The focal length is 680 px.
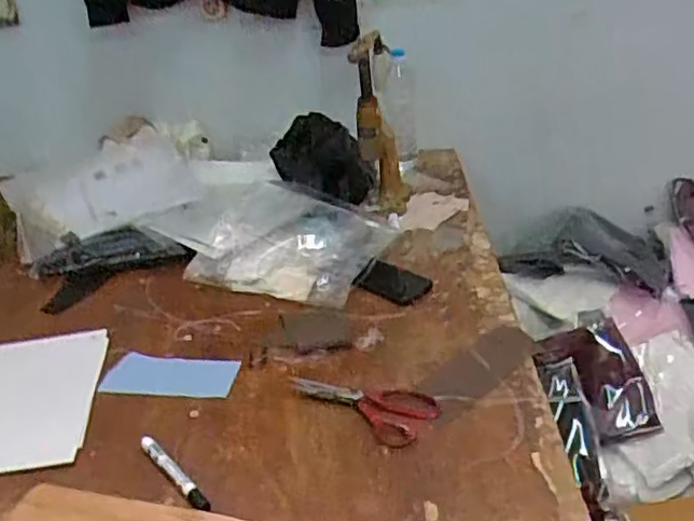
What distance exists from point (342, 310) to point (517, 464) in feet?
1.22

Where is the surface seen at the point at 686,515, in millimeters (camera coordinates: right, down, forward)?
(626, 468, 1253)

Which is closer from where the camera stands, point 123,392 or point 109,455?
point 109,455

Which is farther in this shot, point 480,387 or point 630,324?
point 630,324

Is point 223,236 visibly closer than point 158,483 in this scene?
No

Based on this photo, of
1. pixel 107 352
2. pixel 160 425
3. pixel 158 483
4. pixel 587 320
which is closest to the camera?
pixel 158 483

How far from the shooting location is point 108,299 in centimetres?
111.1

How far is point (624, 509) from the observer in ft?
4.10

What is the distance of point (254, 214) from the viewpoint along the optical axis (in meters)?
1.17

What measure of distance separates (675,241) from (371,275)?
2.997 ft

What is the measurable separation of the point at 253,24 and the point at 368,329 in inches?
26.87

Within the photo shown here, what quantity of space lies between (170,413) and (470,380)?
0.40 m

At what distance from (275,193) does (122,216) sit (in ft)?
1.01

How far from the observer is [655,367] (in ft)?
4.72

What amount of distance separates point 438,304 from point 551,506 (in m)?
0.39

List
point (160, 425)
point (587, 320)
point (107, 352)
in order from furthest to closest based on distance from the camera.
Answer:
point (587, 320)
point (107, 352)
point (160, 425)

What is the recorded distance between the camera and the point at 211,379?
3.060ft

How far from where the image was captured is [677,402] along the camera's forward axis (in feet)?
4.50

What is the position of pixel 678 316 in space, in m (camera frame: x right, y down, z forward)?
(0.724, 0.122, 1.486)

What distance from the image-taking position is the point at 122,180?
1.30 meters

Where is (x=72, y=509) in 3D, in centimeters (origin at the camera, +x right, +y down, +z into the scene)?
(-30.0, 27.2, 74.0)

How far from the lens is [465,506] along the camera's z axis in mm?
727

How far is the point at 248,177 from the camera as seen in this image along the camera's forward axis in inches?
51.96
